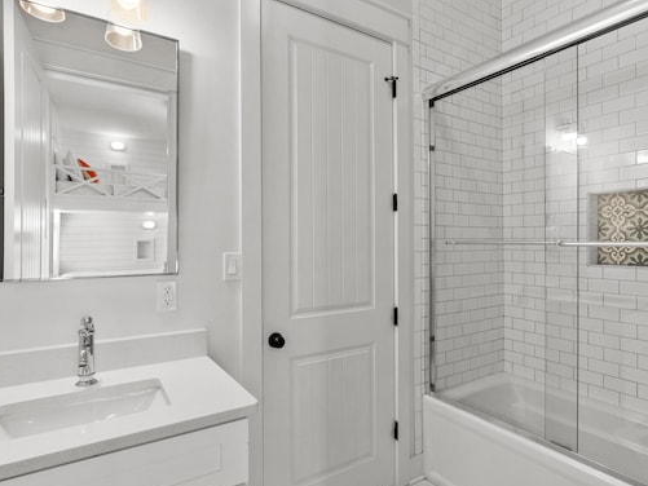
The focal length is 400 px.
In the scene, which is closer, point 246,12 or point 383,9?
point 246,12

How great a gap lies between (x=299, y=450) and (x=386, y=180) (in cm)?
139

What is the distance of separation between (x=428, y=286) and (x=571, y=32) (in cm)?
135

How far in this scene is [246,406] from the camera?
3.59ft

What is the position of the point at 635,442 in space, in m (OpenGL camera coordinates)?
(1.39, -0.89, -1.73)

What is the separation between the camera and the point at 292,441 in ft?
5.96

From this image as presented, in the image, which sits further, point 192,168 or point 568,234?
point 568,234

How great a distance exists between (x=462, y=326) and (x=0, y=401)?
2088mm

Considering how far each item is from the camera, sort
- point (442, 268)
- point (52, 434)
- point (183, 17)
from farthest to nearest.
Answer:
point (442, 268)
point (183, 17)
point (52, 434)

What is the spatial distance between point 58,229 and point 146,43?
2.43ft

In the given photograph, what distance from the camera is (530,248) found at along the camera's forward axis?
217 centimetres

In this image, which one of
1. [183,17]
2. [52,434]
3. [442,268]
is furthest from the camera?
[442,268]

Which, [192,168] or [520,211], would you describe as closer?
[192,168]

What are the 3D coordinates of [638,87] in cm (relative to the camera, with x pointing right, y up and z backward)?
(147, 73, -186)

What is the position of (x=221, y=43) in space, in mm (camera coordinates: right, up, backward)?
(-414, 814, -1690)

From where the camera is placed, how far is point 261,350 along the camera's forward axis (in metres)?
1.74

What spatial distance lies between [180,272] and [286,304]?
0.49m

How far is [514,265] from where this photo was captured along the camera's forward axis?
2270 millimetres

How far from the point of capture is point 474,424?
1951mm

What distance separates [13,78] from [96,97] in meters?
0.23

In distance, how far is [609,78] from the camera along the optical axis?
1927 mm

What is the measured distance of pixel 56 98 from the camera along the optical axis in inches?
55.0

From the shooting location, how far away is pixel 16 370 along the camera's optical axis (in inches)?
51.0
